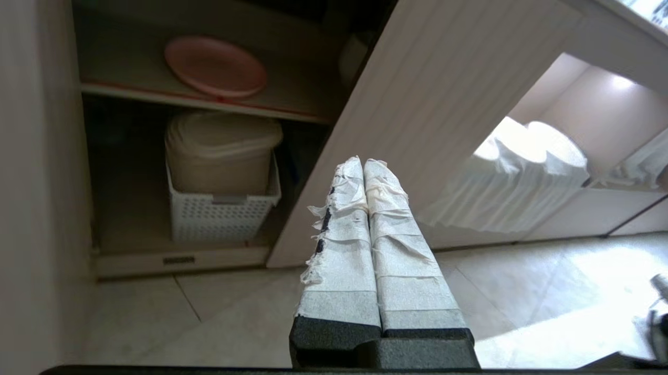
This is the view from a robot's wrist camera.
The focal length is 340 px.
Give me the depth of the point at (543, 181). Estimated at 3.8 feet.
What's the range from the camera to the point at (584, 339)? The camera is 4.4 feet from the point at (584, 339).
depth from camera for the point at (581, 152) I'd estimate 4.4 feet.
What's the depth to the point at (561, 299)? Its depth is about 4.8 feet.
depth of the point at (131, 44) About 2.1 feet from the camera.
